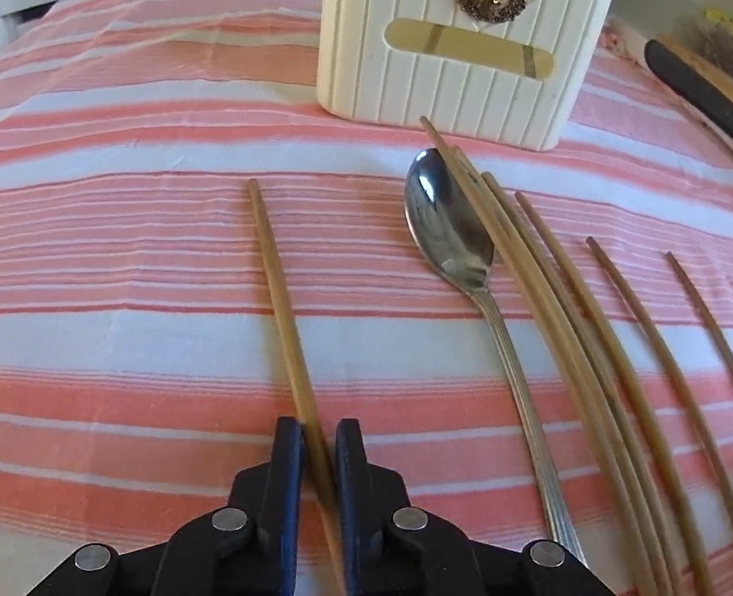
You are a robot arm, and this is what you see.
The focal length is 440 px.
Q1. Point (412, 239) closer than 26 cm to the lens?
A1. yes

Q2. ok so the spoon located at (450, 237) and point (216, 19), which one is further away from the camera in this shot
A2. point (216, 19)

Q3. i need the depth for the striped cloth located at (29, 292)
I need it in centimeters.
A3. 13.6

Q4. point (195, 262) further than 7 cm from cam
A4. yes

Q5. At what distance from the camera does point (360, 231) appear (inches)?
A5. 7.1

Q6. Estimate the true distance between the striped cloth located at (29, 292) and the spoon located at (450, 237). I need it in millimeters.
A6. 168

